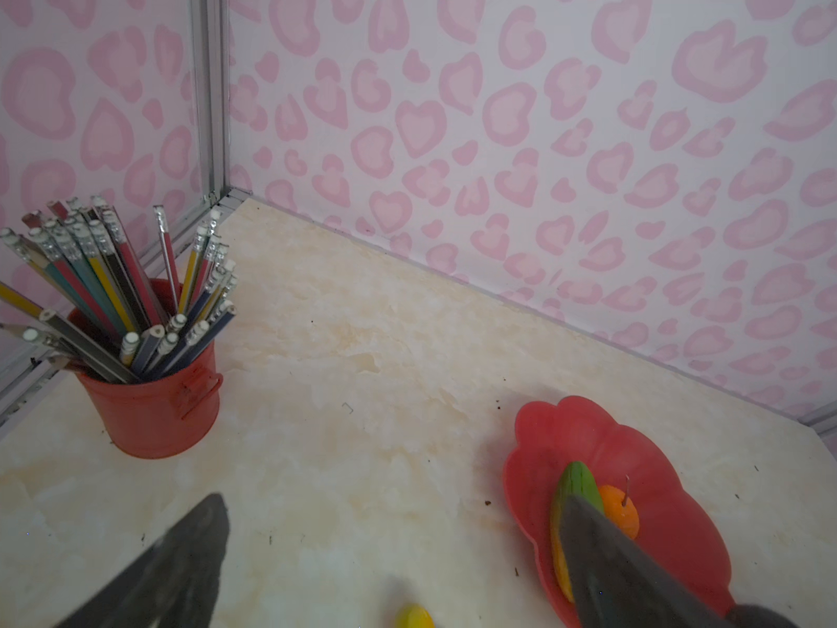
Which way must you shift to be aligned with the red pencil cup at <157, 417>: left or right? Easy: left.
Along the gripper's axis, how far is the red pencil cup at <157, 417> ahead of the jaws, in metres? The red pencil cup at <157, 417>: 0.14 m.
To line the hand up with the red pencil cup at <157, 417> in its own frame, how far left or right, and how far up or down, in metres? The gripper should go 0.17 m to the left and 0.09 m down.
